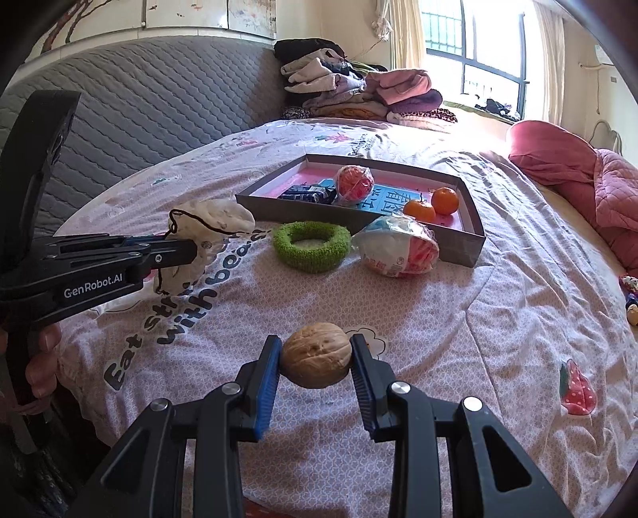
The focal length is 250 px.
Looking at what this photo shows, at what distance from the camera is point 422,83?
822 mm

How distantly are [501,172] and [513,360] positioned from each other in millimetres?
609

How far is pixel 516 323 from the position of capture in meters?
0.155

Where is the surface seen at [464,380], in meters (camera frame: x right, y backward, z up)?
(0.097, -0.129, -0.067)

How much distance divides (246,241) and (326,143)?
1.550ft

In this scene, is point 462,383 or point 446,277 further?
point 446,277

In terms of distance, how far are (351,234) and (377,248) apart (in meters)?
0.080

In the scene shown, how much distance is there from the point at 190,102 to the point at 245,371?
39.76 inches

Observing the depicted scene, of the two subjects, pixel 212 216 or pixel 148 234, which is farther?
pixel 148 234

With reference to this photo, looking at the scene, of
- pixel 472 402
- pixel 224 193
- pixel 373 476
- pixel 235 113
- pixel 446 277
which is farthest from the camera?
pixel 235 113

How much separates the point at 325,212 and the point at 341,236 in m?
0.054

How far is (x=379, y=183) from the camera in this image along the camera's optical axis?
37.8 cm

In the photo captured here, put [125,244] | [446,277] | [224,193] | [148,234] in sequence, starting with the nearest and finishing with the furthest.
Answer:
1. [125,244]
2. [446,277]
3. [148,234]
4. [224,193]

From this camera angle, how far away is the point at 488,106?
1.737 meters

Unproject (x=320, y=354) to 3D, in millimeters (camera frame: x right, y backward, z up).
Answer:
(2, -98, -31)

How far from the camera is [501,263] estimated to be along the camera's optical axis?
216 millimetres

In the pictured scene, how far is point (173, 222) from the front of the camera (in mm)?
150

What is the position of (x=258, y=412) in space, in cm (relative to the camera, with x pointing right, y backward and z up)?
(-1.9, -6.9, -4.3)

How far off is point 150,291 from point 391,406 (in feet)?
0.755

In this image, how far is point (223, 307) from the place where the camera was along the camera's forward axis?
190 mm

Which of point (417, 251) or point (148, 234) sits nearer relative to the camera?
point (417, 251)

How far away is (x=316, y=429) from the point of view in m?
0.116

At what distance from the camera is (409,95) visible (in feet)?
2.879
